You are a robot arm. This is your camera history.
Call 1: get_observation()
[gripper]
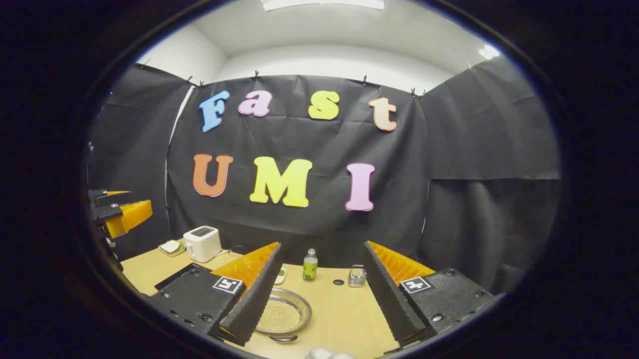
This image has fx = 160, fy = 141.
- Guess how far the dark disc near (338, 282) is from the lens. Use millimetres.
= 632
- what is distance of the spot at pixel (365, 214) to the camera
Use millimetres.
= 901
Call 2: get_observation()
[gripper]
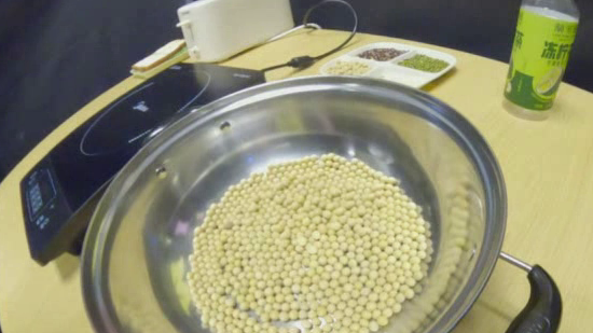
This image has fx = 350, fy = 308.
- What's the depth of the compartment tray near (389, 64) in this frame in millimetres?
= 461
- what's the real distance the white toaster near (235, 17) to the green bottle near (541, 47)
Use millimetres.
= 542
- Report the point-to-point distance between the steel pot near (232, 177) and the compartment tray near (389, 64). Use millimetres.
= 305
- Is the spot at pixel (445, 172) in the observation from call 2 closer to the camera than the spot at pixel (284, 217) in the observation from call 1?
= yes
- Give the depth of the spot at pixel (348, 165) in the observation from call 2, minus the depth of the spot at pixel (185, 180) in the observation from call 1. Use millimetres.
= -599
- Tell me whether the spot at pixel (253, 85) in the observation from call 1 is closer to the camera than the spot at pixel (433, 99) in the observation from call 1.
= no
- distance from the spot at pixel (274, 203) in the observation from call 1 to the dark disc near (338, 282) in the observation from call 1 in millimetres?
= 610
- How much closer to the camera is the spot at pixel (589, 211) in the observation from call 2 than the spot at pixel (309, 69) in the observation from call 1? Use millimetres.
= 778
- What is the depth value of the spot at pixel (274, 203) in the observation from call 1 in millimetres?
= 912
